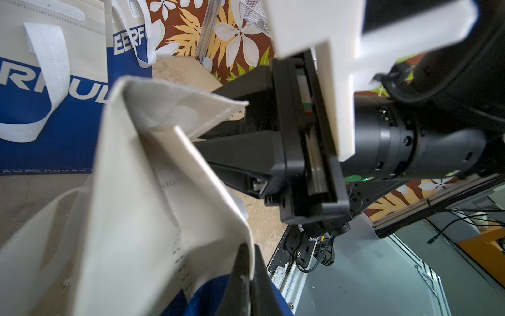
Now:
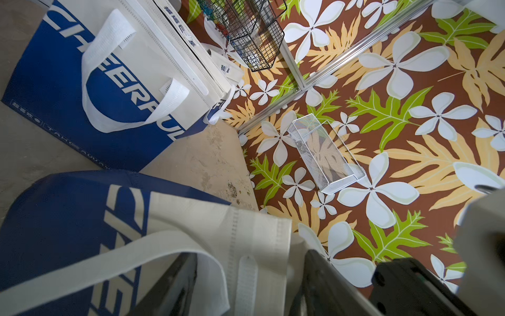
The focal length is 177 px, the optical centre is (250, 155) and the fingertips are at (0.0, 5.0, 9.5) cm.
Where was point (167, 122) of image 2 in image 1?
[81, 87]
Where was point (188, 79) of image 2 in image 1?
[41, 10]
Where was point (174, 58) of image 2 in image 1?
out of view
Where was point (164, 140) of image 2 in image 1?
[97, 109]
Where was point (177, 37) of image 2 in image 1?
out of view
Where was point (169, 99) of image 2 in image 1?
[47, 55]
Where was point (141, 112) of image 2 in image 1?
[44, 94]
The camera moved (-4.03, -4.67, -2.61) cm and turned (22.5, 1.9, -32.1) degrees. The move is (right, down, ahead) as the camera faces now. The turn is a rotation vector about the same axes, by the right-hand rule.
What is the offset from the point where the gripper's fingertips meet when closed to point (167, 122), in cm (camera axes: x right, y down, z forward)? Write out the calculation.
Same point in image 1: (81, 87)
Lens distortion: small
Without the rotation = (81, 87) rotated by (-22.5, -1.9, 32.1) degrees = (134, 86)
Shift in y = 86 − 122 = -36 px
Pixels from centre = 86 − 155 = -69 px
Depth = (focal length × move down − pixels from centre × move ahead) / shift = (177 × (-4.67) − (-69) × (-2.61)) / (-36) = (-826.59 − 180.09) / (-36) = -1006.68 / (-36) = 28.0 cm
Right of the camera ≈ -13.2 cm
Down from the camera ≈ -4.8 cm
From the fingertips = (right, down, depth) − fingertips = (-13.2, -4.8, 28.0) − (0.0, 5.0, 9.5) = (-13.2, -9.8, 18.5) cm
Would closing now pinch that exact spot? no
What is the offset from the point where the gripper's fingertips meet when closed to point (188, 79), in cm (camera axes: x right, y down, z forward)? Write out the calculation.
Same point in image 1: (41, 10)
Lens distortion: small
Without the rotation = (41, 10) rotated by (-22.5, -1.9, 32.1) degrees = (153, 34)
Shift in y = 34 − 79 = -45 px
Pixels from centre = 34 − 155 = -121 px
Depth = (focal length × move down − pixels from centre × move ahead) / shift = (177 × (-4.67) − (-121) × (-2.61)) / (-45) = (-826.59 − 315.81) / (-45) = -1142.4 / (-45) = 25.4 cm
Right of the camera ≈ -8.9 cm
Down from the camera ≈ -10.1 cm
From the fingertips = (right, down, depth) − fingertips = (-8.9, -10.1, 25.4) − (0.0, 5.0, 9.5) = (-8.9, -15.1, 15.9) cm
Would closing now pinch that exact spot? no
